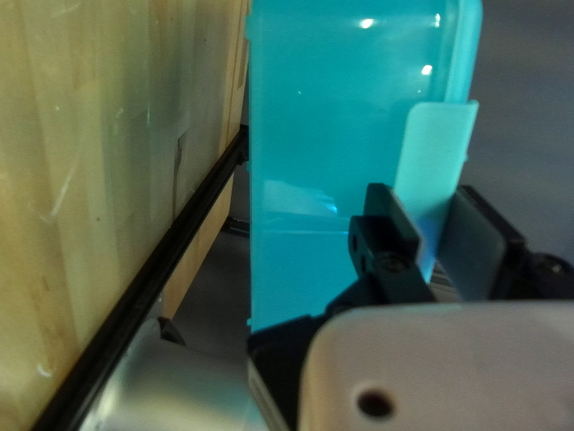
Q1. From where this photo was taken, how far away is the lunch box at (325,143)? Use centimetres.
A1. The lunch box at (325,143) sits about 15.9 cm away.

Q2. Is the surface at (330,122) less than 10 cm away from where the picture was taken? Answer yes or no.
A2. No

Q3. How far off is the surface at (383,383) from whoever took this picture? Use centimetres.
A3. The camera is 6.8 cm from the surface at (383,383).

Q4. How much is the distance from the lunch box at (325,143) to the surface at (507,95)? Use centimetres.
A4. Around 62.9 cm.

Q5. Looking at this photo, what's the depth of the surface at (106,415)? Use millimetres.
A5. I'd estimate 324 mm.

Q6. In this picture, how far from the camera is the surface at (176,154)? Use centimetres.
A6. Maybe 37.9 cm.

